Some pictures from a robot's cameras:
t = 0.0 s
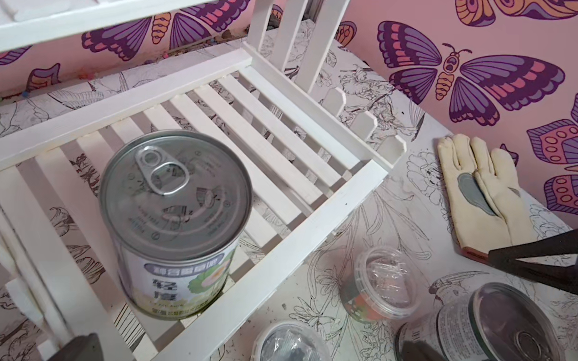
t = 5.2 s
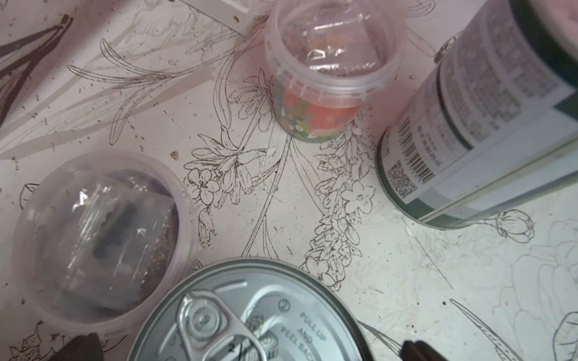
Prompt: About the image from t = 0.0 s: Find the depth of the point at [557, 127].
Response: 58.7 centimetres

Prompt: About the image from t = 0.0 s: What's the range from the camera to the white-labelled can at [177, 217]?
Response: 14.7 centimetres

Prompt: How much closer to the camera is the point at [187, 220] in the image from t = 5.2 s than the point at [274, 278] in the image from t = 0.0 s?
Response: 9.8 centimetres

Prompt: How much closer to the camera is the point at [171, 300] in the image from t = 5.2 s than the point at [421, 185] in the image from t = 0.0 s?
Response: 43.0 centimetres

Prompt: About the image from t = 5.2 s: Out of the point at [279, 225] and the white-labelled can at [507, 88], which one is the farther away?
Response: the point at [279, 225]

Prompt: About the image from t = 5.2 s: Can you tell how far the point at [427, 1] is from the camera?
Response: 26.5 centimetres

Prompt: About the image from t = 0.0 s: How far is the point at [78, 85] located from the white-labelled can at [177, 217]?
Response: 41.5 centimetres

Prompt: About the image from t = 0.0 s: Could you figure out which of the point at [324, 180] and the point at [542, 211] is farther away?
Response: the point at [542, 211]

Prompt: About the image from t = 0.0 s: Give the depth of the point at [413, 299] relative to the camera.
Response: 34.2 centimetres

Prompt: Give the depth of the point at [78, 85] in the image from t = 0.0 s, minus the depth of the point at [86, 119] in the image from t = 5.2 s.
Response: 23.8 centimetres

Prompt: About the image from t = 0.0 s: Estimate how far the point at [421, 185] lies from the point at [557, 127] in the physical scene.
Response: 25.7 centimetres

